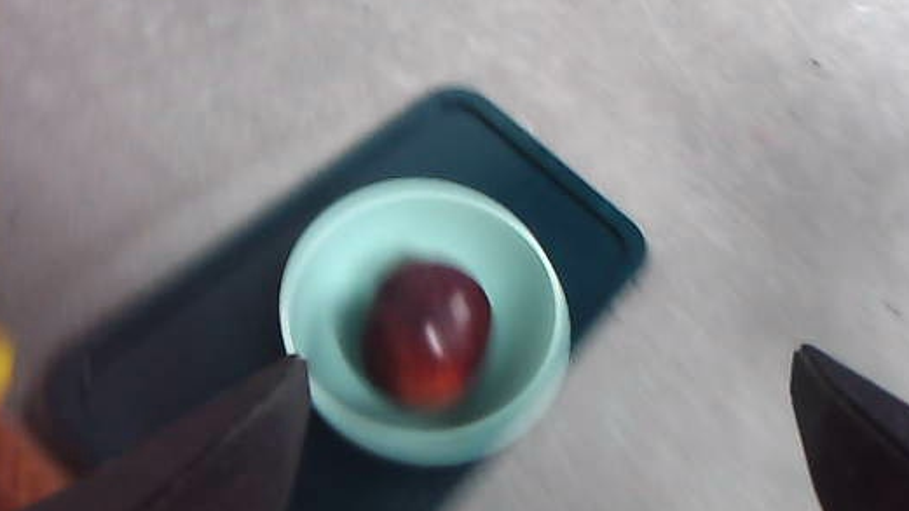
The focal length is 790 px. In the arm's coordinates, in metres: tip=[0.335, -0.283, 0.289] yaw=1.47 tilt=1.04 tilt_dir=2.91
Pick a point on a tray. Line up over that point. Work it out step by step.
Tray: pixel (559, 201)
Going straight down, the gripper lands: below the image
Gap right in the image ~ 0.057 m
Gap up in the image ~ 0.226 m
Image right, in the arm's axes = (cos(yaw), sin(yaw)) = (cos(1.47), sin(1.47)) = (0.101, 0.995)
Image up, in the arm's axes = (-sin(yaw), cos(yaw)) = (-0.995, 0.101)
Move = gap right * image right + gap up * image up = 0.057 * (0.101, 0.995) + 0.226 * (-0.995, 0.101) = (-0.219, 0.080) m
Target = tip + move = (0.335, -0.283) + (-0.219, 0.080) = (0.116, -0.203) m
Distance to move = sqrt((-0.219)**2 + 0.080**2) = 0.233 m
Lined up already (within 0.02 m)? 0.233 >= 0.02, so no
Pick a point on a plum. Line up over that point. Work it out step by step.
Plum: pixel (428, 332)
Going straight down, the gripper lands: below the image
Gap right in the image ~ -0.012 m
Gap up in the image ~ 0.113 m
Image right, in the arm's axes = (cos(yaw), sin(yaw)) = (cos(1.47), sin(1.47)) = (0.101, 0.995)
Image up, in the arm's axes = (-sin(yaw), cos(yaw)) = (-0.995, 0.101)
Move = gap right * image right + gap up * image up = -0.012 * (0.101, 0.995) + 0.113 * (-0.995, 0.101) = (-0.114, -0.001) m
Target = tip + move = (0.335, -0.283) + (-0.114, -0.001) = (0.221, -0.284) m
Distance to move = sqrt((-0.114)**2 + (-0.001)**2) = 0.114 m
Lined up already (within 0.02 m)? 0.114 >= 0.02, so no
